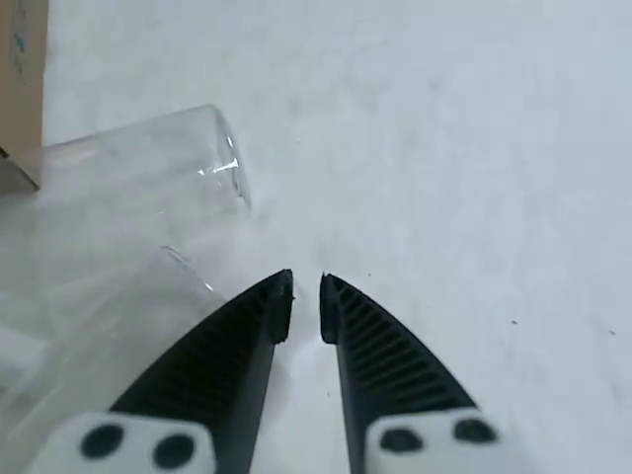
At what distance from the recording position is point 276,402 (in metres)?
0.16

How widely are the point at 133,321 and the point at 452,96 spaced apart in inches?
7.17

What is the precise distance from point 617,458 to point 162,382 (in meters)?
0.18

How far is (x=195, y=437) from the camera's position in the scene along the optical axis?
0.07m

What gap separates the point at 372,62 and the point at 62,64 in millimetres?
144

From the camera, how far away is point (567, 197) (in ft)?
0.72

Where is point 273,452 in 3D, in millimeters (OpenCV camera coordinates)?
(-18, 75, 156)

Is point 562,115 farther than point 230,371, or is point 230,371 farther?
point 562,115

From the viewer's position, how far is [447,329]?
0.18 meters

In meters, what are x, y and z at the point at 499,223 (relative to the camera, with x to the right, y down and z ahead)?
(0.080, -0.006, 0.206)

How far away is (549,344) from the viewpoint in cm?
19.0

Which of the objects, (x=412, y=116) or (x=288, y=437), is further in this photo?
(x=412, y=116)

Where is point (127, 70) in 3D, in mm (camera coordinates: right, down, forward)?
(-88, -75, 200)

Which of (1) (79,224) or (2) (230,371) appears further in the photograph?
(1) (79,224)

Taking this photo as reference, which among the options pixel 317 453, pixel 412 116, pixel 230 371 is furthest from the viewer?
pixel 412 116

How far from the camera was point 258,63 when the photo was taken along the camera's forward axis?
214mm

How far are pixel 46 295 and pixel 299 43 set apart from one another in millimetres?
160

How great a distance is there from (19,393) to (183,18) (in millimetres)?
176

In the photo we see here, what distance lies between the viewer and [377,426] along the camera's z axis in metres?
0.08

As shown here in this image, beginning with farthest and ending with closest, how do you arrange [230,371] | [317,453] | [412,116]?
[412,116] > [317,453] > [230,371]

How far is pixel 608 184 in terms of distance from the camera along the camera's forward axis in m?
0.23

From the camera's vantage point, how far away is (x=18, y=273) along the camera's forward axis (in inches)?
6.35

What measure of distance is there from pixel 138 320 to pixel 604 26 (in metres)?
0.31
